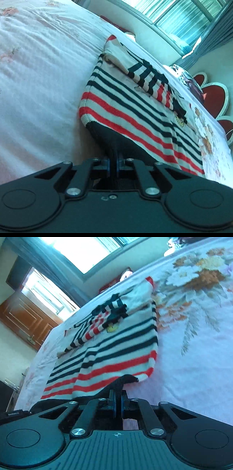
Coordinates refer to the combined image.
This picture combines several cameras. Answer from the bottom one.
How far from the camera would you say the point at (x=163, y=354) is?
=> approx. 217 mm
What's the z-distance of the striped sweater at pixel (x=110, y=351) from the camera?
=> approx. 316 mm
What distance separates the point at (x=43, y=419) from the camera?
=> approx. 59 mm
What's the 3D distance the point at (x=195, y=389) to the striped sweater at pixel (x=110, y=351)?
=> approx. 211 mm
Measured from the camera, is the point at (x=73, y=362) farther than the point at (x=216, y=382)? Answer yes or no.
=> yes
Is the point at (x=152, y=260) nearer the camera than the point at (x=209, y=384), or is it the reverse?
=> the point at (x=209, y=384)
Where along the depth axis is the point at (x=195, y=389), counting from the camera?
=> approx. 146 mm
